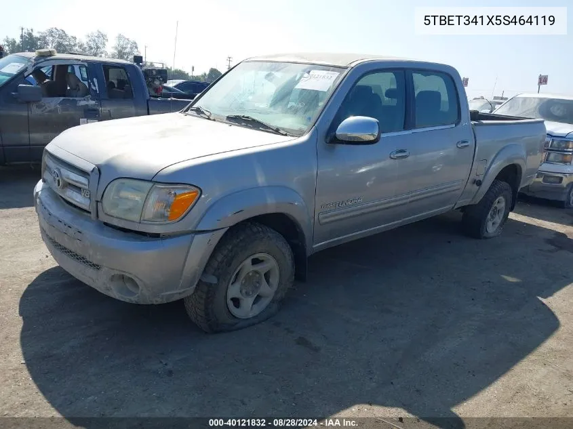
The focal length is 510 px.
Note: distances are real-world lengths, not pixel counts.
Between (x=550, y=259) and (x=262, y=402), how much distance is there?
4127 mm

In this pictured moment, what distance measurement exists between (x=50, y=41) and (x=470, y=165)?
79.7 metres

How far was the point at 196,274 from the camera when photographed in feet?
9.93

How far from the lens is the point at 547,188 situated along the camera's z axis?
25.4 feet

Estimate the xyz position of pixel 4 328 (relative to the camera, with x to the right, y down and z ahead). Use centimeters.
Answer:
(-180, 73, 322)

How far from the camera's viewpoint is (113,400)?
264 cm

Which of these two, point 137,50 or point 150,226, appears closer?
point 150,226

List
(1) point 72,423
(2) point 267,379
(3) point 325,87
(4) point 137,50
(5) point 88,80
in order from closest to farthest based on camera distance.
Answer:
1. (1) point 72,423
2. (2) point 267,379
3. (3) point 325,87
4. (5) point 88,80
5. (4) point 137,50

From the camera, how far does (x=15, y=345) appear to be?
9.96 feet

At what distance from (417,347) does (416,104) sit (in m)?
2.17

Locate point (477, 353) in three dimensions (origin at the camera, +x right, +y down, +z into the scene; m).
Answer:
(1.30, 0.95, 3.45)

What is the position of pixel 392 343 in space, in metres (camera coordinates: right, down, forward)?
(0.73, 0.89, 3.48)

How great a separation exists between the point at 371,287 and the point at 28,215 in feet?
12.4

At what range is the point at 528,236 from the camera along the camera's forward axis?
20.8 ft

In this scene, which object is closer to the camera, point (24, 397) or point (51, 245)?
point (24, 397)

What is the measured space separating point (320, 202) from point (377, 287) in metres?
1.15

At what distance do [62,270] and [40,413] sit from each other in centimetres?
179

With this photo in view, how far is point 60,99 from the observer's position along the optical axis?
7008mm

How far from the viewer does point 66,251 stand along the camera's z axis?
321 cm

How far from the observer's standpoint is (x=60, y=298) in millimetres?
3654

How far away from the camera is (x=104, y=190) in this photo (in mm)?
2949

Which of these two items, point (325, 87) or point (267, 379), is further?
point (325, 87)

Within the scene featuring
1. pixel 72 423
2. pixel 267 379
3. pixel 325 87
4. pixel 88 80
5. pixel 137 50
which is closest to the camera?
pixel 72 423
